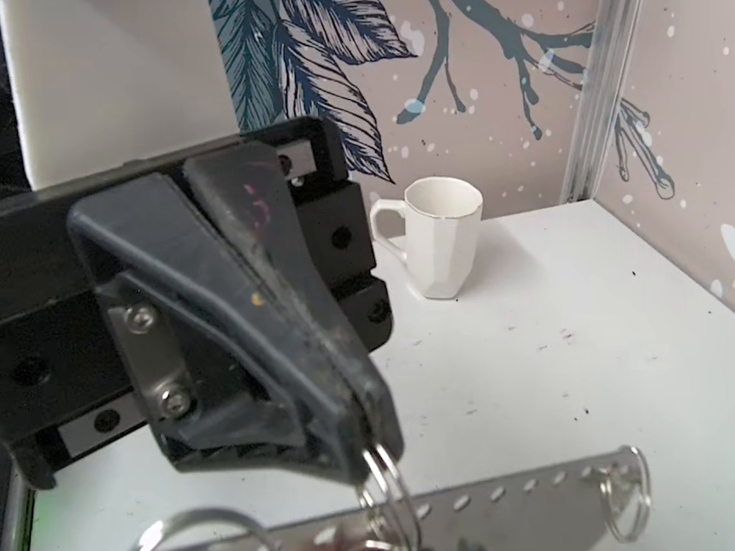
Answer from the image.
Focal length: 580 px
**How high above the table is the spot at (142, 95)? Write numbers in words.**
Thirty-five centimetres.

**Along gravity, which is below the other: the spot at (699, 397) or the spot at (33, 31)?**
The spot at (699, 397).

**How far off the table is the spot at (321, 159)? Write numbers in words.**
Thirty-three centimetres.

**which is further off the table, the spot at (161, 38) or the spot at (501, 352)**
The spot at (161, 38).

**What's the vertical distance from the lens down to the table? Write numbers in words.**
Forty centimetres.

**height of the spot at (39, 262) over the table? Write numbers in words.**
Thirty-three centimetres.

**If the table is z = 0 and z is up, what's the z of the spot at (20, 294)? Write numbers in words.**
Thirty-three centimetres.

